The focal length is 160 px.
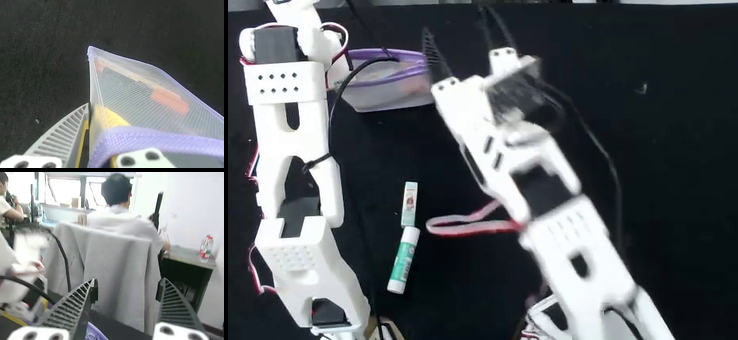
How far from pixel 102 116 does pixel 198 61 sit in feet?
0.828

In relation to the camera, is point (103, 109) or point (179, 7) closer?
point (103, 109)

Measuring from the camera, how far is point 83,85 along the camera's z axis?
0.264 m

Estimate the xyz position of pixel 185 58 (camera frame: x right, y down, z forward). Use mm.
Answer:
(141, -43, 290)

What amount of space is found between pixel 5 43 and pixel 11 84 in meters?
0.065

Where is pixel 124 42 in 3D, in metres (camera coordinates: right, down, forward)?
(0.028, -0.068, 0.273)

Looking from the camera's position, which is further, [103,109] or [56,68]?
[56,68]

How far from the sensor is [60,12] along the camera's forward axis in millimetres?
256

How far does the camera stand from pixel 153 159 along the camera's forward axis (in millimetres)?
77

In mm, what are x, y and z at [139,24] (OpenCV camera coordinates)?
(54, -99, 276)

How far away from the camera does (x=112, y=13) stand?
0.268 meters

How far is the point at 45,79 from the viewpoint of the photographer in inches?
10.00

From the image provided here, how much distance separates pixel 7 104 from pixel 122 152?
23.0cm

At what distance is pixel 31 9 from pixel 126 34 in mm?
158

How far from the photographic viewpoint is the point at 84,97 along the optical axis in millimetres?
265

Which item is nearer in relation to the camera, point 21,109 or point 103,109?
point 103,109

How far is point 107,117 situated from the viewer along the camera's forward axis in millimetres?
114

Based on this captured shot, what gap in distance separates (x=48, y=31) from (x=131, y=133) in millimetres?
222

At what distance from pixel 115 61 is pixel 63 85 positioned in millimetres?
92

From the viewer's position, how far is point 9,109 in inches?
9.74

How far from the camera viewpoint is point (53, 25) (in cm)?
25.5
